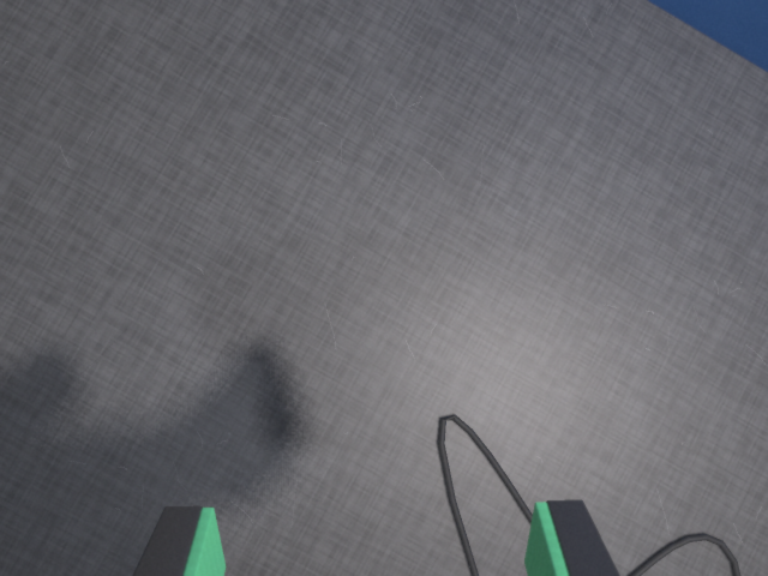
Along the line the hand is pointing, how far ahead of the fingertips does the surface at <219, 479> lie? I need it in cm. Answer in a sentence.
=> The forward distance from the fingertips along the tool axis to the surface at <219, 479> is 12.8 cm.
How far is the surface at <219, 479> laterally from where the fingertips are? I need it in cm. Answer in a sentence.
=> The off-center distance of the surface at <219, 479> from the gripper centerline is 7.6 cm to the left.
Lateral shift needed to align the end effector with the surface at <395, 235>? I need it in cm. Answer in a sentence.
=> With respect to the gripper tips, the lateral displacement of the surface at <395, 235> is 1.2 cm to the right.
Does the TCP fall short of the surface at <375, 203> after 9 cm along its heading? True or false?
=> true
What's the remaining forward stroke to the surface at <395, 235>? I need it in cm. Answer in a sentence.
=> For the fingertips to be even with the surface at <395, 235>, the arm must advance 19.9 cm.
